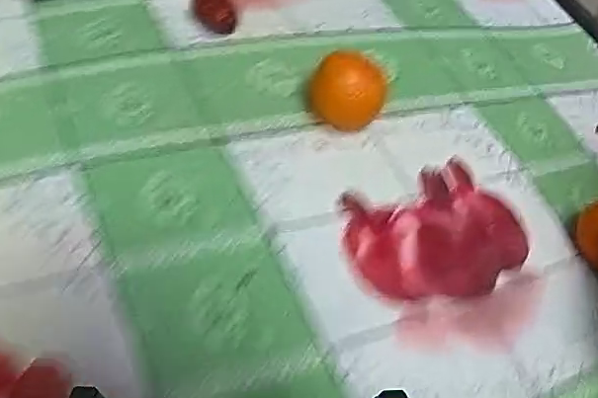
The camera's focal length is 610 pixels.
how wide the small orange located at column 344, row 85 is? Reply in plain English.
The real-world width of the small orange located at column 344, row 85 is close to 3.2 cm.

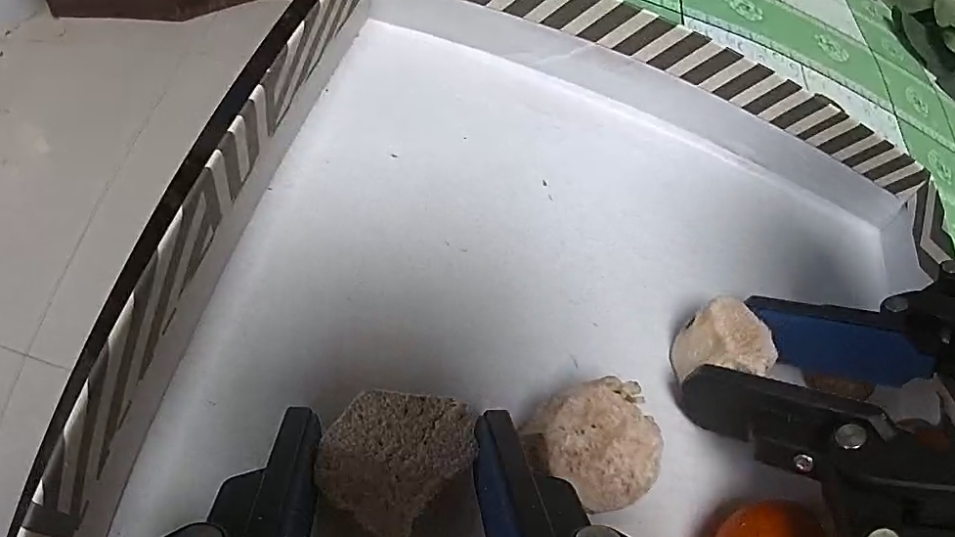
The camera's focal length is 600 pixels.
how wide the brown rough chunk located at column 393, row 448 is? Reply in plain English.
The real-world width of the brown rough chunk located at column 393, row 448 is close to 2.9 cm.

